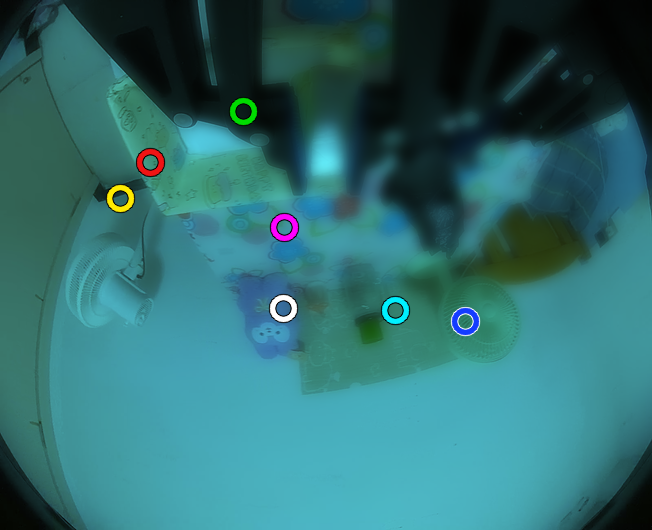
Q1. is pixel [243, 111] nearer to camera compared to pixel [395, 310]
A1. yes

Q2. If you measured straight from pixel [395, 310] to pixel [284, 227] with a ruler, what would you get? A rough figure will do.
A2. 17 inches

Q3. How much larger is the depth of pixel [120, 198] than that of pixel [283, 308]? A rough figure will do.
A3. 14 inches

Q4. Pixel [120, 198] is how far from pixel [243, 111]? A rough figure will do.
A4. 53 inches

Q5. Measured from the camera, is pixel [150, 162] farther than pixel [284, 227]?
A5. no

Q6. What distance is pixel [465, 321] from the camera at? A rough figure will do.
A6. 18 inches

